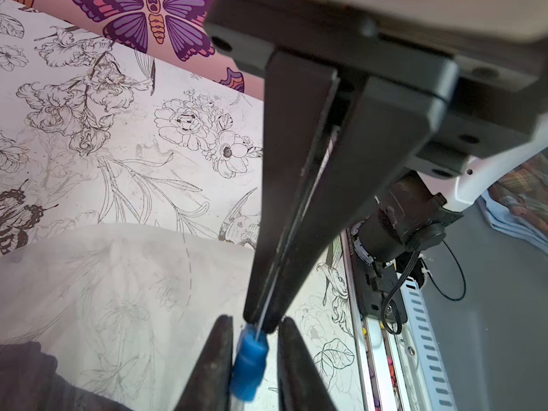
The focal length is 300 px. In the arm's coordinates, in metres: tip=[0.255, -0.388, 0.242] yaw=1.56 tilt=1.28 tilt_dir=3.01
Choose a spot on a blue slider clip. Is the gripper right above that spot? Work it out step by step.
Blue slider clip: pixel (249, 358)
Spot straight below the gripper: (260, 330)
Gap right in the image: about -0.005 m
Gap up in the image: about -0.008 m
Image right, in the arm's axes = (cos(yaw), sin(yaw)) = (cos(1.56), sin(1.56)) = (0.011, 1.000)
Image up, in the arm's axes = (-sin(yaw), cos(yaw)) = (-1.000, 0.011)
Move = gap right * image right + gap up * image up = -0.005 * (0.011, 1.000) + (-0.008) * (-1.000, 0.011) = (0.008, -0.005) m
Goal = tip + move = (0.255, -0.388) + (0.008, -0.005) = (0.263, -0.393) m
Length of the move = sqrt(0.008^2 + (-0.005)^2) = 0.009 m
Lined up (within 0.02 m)? 0.009 < 0.02, so yes
